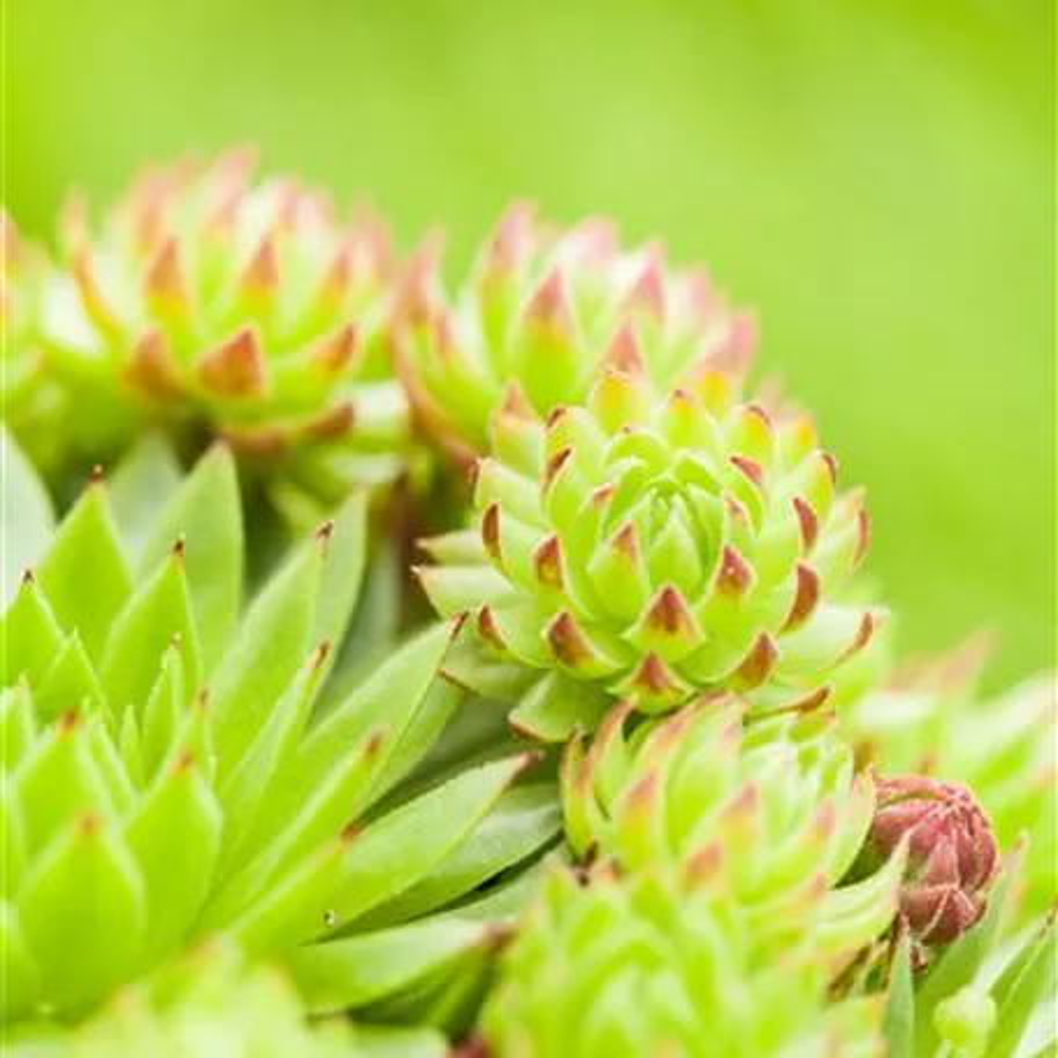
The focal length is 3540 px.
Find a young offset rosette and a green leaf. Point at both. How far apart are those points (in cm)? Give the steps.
Young offset rosette: pixel (653, 553), depth ~ 19.1 cm
Green leaf: pixel (265, 653), depth ~ 19.6 cm
Difference in the image plane ~ 2.2 cm
Depth difference = 19.6 - 19.1 = 0.5 cm
Straight-line distance = sqrt(difference in the image plane**2 + depth difference**2) = sqrt(2.2**2 + 0.5**2) = 2.3 cm
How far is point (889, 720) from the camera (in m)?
0.224
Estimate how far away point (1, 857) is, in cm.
17.5
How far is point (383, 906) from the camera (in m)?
0.187
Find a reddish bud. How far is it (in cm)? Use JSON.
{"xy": [936, 854], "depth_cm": 18.5}
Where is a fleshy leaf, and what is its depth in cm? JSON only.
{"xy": [205, 548], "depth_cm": 20.4}
